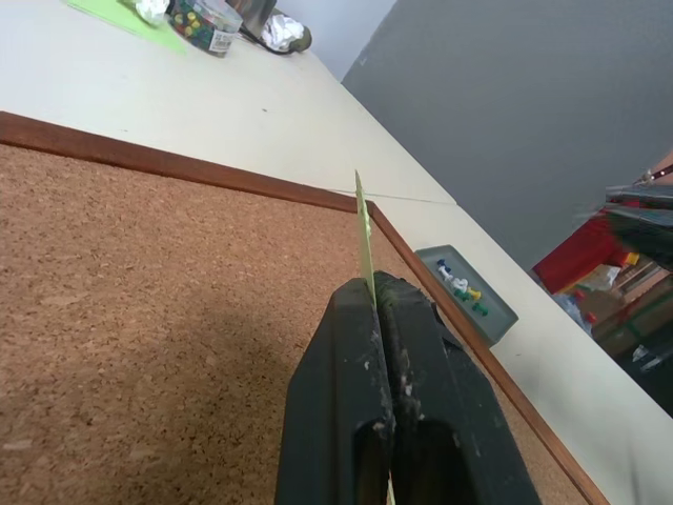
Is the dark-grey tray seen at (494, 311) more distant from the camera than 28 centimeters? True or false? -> True
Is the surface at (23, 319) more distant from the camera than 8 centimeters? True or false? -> True
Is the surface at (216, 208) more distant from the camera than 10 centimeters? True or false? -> True
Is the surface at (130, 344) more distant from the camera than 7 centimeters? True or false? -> True
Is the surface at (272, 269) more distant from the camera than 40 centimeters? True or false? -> False
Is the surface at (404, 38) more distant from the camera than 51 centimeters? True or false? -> True
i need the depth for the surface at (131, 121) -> 22.3 centimeters
